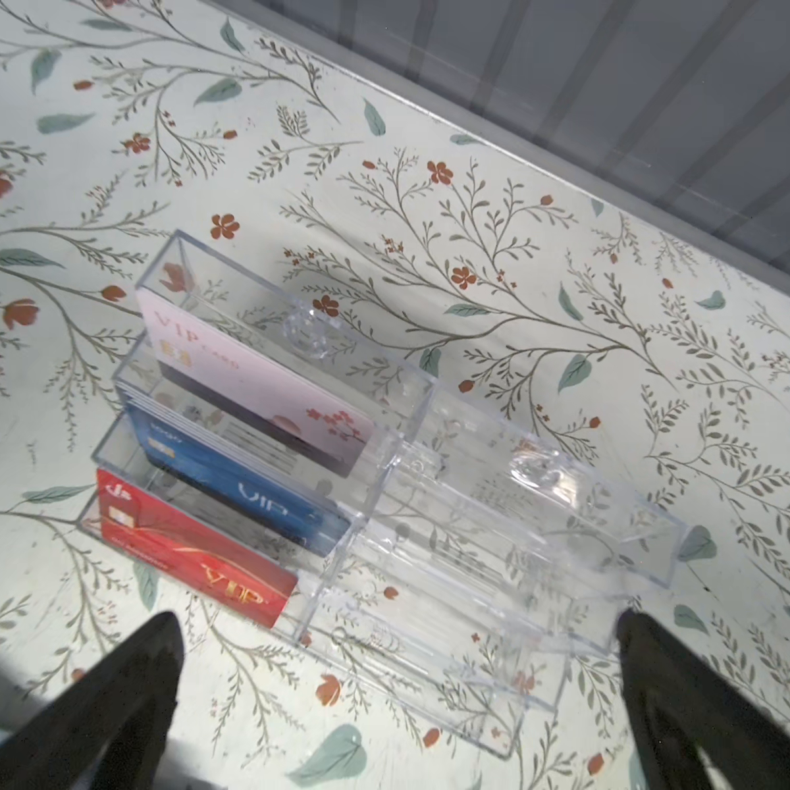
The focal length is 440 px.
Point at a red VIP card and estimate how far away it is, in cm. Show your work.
Position in the image: (149, 528)
Edges: (99, 502), (285, 603)
Size in pixels = sqrt((285 - 99)^2 + (603 - 502)^2) = 212 px
True size ≈ 8.1 cm
Distance = focal length * true size / size in pixels = 440 * 8.1 / 212 = 16.8 cm
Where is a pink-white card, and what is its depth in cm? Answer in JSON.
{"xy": [228, 374], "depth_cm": 14.8}
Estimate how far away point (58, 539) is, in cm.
19.8
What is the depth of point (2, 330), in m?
0.218
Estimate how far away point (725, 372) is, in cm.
30.8
